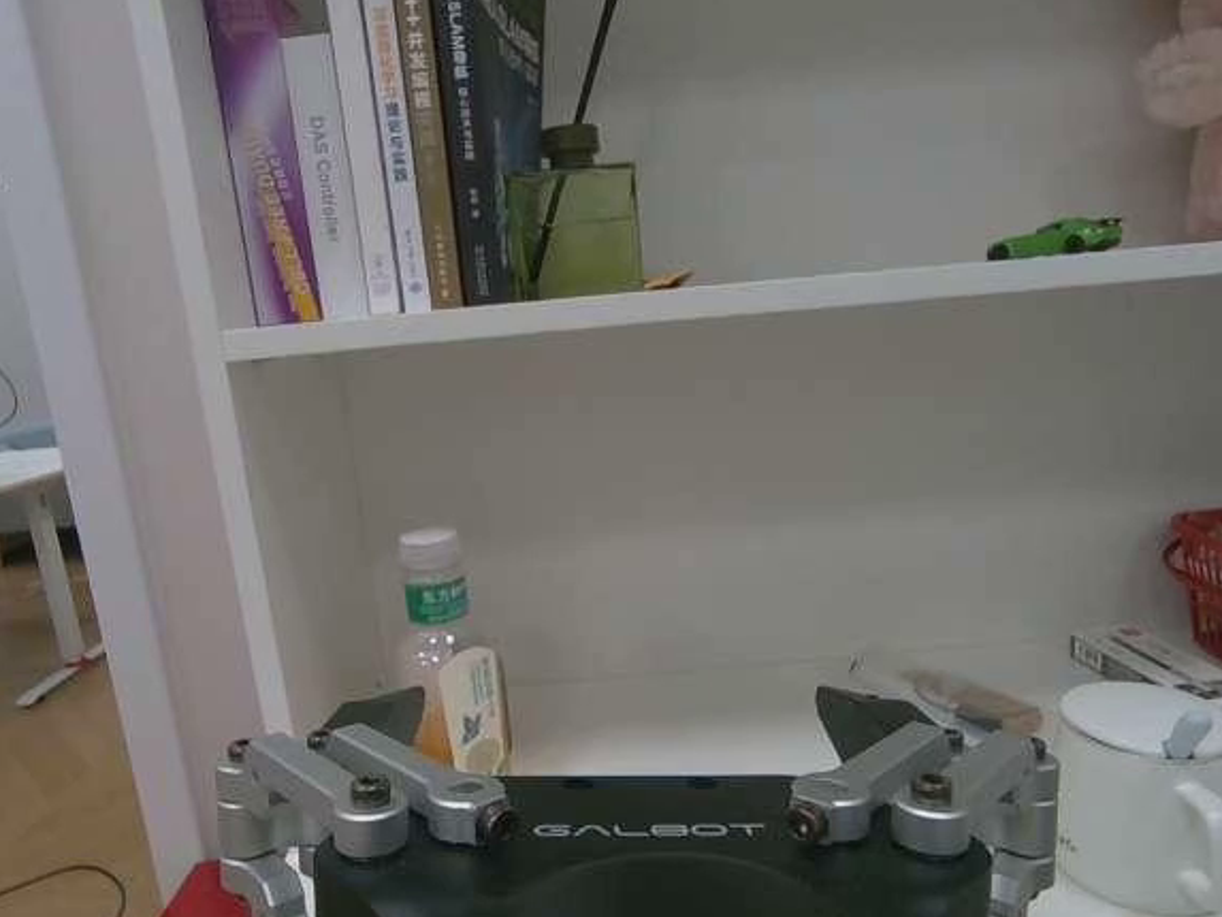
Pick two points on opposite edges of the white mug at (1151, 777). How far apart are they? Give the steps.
Real size ≈ 12.4 cm
Opposite edges: (1145, 683), (1160, 915)
Size in the image = √((1160 − 1145)² + (915 − 683)²) = 232 px
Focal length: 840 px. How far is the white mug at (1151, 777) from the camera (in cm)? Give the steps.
Distance from the camera = focal length × real size / size in the image = 840 × 12.4 / 232 = 44.9 cm
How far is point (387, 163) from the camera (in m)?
0.51
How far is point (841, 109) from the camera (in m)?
0.68
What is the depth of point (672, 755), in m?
0.65
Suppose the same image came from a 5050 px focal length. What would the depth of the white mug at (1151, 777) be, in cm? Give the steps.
Distance from the camera = focal length × real size / size in the image = 5050 × 12.4 / 232 = 269.9 cm
